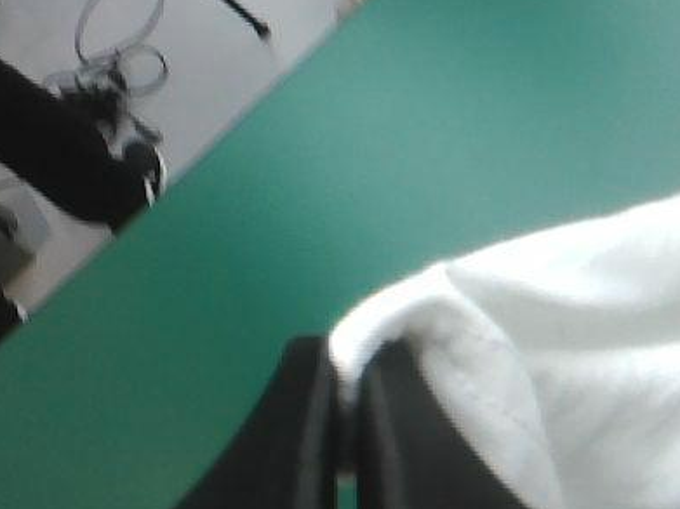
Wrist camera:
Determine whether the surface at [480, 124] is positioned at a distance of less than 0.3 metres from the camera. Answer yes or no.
No.
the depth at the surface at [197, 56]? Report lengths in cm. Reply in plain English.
Seen from the camera, the surface at [197, 56] lies at a depth of 195.3 centimetres.
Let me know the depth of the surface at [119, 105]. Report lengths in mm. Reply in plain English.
The surface at [119, 105] sits 1980 millimetres from the camera.
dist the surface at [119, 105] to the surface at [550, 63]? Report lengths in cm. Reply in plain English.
Between the surface at [119, 105] and the surface at [550, 63], the distance is 155.0 centimetres.
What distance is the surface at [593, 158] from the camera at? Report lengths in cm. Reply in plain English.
The range from the camera to the surface at [593, 158] is 55.3 centimetres.
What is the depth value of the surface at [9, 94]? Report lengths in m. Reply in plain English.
The surface at [9, 94] is at a depth of 1.409 metres.
